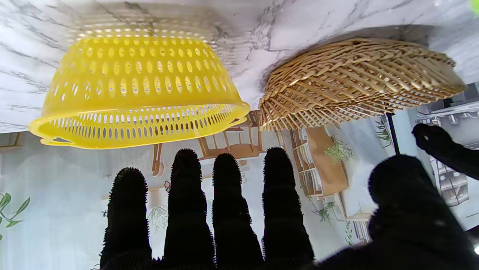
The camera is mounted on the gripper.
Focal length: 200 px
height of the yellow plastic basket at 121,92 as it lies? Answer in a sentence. Its top is 7.1 cm up.
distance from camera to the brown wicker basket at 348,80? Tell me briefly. Approximately 21.0 cm.
